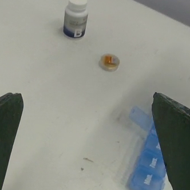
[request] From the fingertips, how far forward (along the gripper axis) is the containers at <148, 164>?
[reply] 0.019 meters
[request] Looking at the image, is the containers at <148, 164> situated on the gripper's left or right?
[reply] Right
